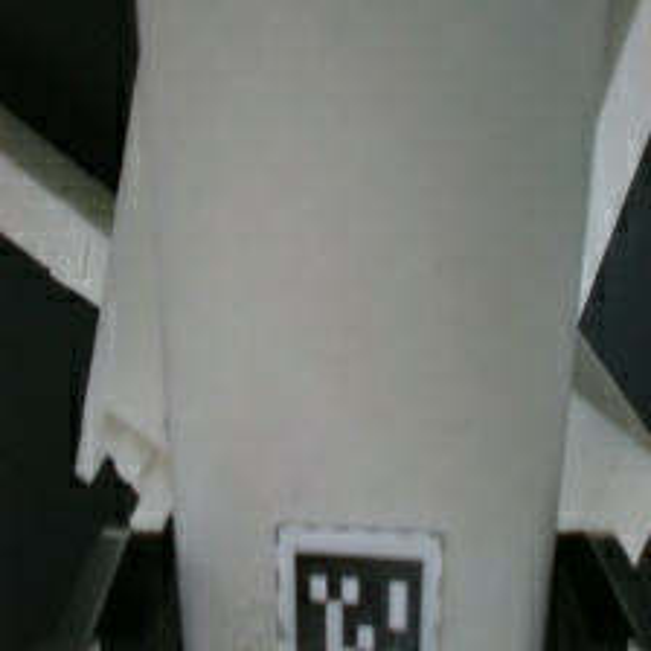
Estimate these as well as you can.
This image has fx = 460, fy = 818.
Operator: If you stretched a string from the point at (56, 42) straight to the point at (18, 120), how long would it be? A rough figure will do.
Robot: 0.03 metres
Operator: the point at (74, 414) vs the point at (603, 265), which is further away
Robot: the point at (74, 414)
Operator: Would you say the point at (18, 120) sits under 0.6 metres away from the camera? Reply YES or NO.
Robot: YES
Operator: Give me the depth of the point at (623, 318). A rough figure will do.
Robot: 0.23 metres
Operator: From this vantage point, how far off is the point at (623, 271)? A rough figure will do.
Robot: 0.23 metres
